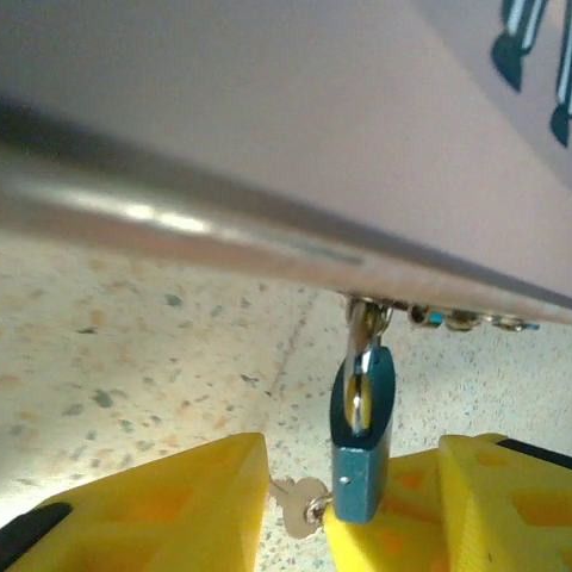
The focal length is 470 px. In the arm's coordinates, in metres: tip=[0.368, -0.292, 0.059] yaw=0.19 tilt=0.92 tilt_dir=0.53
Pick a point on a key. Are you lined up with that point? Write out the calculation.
Key: pixel (299, 504)
Where the gripper would land if it went straight down: (351, 455)
Gap right in the picture ≈ 0.002 m
Gap up in the picture ≈ -0.021 m
Picture right, in the arm's axes = (cos(yaw), sin(yaw)) = (cos(0.19), sin(0.19)) = (0.982, 0.189)
Picture up, in the arm's axes = (-sin(yaw), cos(yaw)) = (-0.189, 0.982)
Move = gap right · picture right + gap up · picture up = 0.002 · (0.982, 0.189) + (-0.021) · (-0.189, 0.982) = (0.006, -0.020) m
Goal = tip + move = (0.368, -0.292) + (0.006, -0.020) = (0.374, -0.312) m
Distance to move = √(0.006² + (-0.020)²) = 0.021 m
Lined up (within 0.02 m)? 0.021 ≥ 0.02, so no
